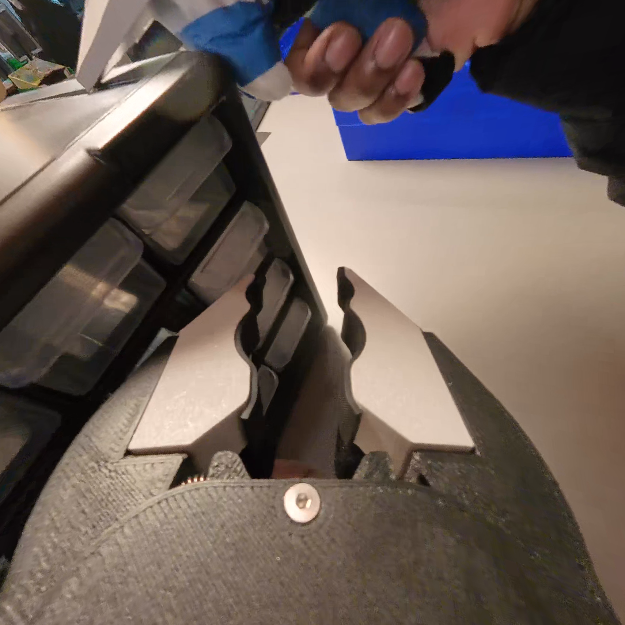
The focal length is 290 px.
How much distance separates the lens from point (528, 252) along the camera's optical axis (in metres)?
0.27

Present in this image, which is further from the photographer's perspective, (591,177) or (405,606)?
(591,177)

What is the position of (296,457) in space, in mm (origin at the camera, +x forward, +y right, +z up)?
(228, -13, -111)

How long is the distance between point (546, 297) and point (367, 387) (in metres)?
0.24

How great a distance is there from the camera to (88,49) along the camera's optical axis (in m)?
0.10

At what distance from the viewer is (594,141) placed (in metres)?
0.17

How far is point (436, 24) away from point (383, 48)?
33 mm

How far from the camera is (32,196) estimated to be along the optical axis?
0.239ft

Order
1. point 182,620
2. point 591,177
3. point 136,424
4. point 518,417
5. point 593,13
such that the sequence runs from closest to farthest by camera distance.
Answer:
1. point 182,620
2. point 136,424
3. point 593,13
4. point 518,417
5. point 591,177

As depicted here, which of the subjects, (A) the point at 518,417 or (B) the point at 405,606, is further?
(A) the point at 518,417

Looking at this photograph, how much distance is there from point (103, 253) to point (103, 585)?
0.273 ft

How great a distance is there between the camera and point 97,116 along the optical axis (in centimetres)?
9.1

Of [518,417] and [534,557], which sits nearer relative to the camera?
[534,557]

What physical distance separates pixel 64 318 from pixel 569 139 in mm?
278

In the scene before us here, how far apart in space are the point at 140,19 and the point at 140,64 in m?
0.02

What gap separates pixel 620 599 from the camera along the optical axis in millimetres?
158

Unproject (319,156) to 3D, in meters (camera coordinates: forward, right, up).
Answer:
(0.433, 0.008, 0.233)

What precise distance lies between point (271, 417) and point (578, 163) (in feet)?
0.89

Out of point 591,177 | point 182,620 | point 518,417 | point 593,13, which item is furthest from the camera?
point 591,177

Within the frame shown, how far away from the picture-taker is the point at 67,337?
8.7 centimetres

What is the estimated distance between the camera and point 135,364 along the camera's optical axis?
118mm

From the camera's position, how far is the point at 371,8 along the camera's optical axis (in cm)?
12.7

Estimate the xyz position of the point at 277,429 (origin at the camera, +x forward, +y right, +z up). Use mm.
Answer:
(233, -29, -92)
